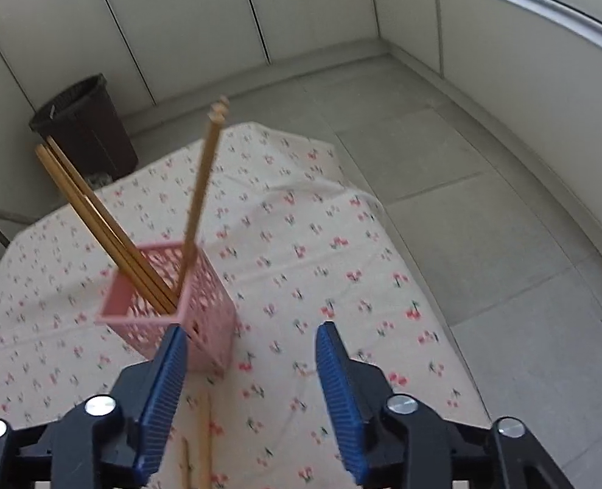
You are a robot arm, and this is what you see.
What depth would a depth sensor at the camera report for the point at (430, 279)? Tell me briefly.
Roughly 63.1 centimeters.
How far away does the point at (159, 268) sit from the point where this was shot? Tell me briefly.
It's roughly 29.9 centimeters from the lens.
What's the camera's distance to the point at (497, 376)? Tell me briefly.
About 49.3 centimeters from the camera.
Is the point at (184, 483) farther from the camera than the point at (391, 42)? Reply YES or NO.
NO
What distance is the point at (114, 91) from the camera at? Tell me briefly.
Estimated at 103.6 centimeters.
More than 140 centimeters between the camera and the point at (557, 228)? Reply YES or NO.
NO
